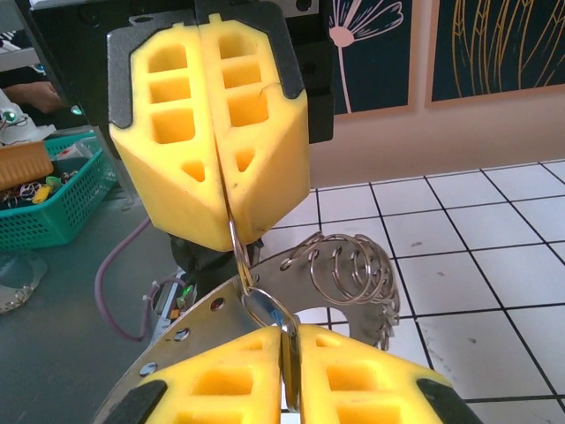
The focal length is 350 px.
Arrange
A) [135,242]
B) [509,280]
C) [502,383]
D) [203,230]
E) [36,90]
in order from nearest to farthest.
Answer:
[203,230]
[502,383]
[509,280]
[135,242]
[36,90]

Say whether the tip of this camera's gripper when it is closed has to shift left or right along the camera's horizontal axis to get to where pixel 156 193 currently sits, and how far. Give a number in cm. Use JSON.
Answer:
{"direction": "left", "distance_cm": 3.3}

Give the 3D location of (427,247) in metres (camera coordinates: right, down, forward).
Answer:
(0.208, 0.046, 0.496)

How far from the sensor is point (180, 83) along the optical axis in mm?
92

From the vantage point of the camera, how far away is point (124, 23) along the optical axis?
113 mm

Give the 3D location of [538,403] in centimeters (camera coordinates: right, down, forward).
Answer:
(23.4, 17.1, 31.6)

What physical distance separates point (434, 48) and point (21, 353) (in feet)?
2.555

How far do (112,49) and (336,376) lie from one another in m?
0.101

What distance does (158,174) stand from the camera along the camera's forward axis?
0.081m

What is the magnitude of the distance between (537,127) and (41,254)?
37.68 inches

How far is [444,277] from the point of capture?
0.448 metres

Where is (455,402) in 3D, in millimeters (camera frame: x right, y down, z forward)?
(28, 30, 56)

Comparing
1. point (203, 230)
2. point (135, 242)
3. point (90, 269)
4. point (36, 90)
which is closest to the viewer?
point (203, 230)

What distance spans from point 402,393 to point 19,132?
136.8cm

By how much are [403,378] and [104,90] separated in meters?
0.133

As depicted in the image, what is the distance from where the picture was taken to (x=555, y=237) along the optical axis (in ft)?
1.549

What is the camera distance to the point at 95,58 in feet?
0.389

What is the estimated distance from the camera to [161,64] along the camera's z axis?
9.8 centimetres

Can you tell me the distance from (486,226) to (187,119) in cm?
53.6

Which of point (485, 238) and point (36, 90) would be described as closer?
point (485, 238)

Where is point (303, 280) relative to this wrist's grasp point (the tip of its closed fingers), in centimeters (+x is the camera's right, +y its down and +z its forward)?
(0.7, -0.7, 5.3)

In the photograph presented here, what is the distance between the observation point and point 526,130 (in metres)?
0.660

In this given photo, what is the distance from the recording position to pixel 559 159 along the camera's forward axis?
636 mm

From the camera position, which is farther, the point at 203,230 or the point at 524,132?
the point at 524,132

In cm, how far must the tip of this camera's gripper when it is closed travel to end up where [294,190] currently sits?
4.2

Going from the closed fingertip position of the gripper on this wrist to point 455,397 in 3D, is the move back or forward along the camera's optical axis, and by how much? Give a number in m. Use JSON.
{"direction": "back", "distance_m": 0.035}

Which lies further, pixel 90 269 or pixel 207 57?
pixel 90 269
